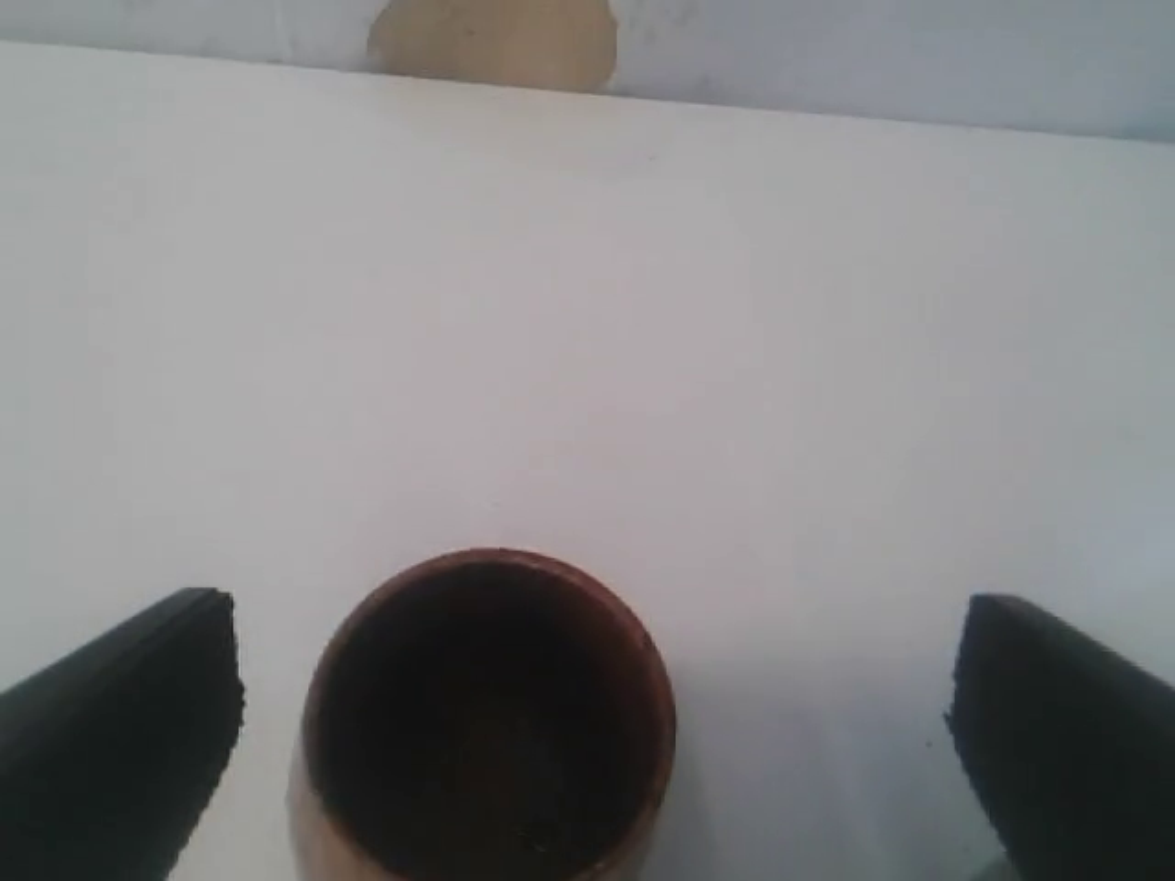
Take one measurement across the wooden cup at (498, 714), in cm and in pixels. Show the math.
Actual span ≈ 6.7 cm
Edge pixels: (303, 714), (674, 714)
Span in pixels = 674 − 303 = 371 px
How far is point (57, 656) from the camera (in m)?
0.232
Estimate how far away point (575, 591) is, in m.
0.184
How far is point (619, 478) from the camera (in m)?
0.301
